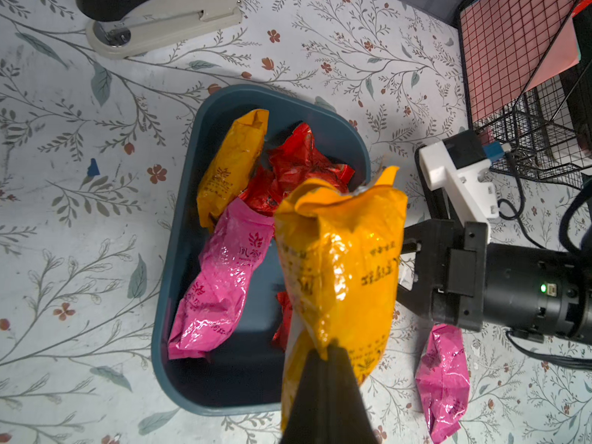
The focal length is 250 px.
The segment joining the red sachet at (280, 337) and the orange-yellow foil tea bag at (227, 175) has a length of six inches.
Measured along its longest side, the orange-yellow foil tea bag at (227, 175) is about four inches.
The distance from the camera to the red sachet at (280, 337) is ten inches.
